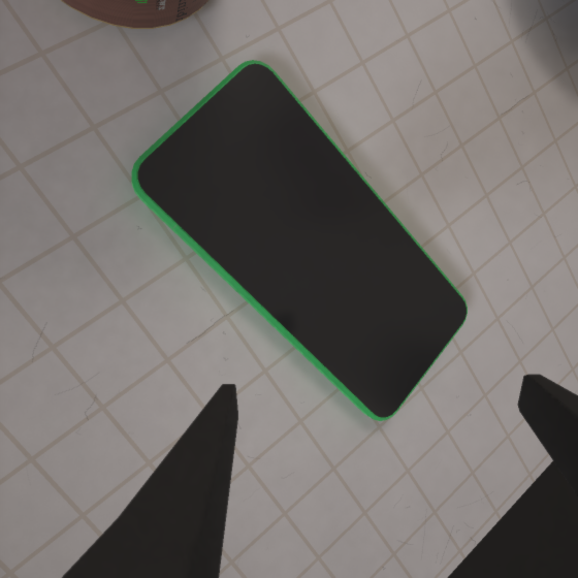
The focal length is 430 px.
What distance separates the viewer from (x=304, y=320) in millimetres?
169

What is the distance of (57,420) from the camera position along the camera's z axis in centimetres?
14.8

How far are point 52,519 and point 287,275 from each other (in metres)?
0.119

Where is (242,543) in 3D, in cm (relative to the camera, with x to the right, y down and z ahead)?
(-1.9, 10.2, 17.2)

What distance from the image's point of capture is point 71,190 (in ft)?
0.482

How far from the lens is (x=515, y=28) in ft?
0.692

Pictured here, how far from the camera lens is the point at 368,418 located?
19.0 centimetres

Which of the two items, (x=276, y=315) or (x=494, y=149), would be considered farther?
(x=494, y=149)

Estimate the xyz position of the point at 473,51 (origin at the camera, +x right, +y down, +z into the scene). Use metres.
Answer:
(0.087, -0.112, 0.203)

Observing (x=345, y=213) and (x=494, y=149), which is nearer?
(x=345, y=213)

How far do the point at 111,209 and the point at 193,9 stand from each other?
7.6 centimetres

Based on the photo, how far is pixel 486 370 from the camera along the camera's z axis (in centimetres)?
21.2

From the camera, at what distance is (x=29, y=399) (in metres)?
0.145

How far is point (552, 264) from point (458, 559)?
0.156 m

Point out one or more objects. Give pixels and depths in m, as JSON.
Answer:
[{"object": "phone", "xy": [302, 237], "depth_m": 0.168}]

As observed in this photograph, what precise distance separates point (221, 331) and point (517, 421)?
16.2cm

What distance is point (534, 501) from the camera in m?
1.134

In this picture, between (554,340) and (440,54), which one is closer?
(440,54)
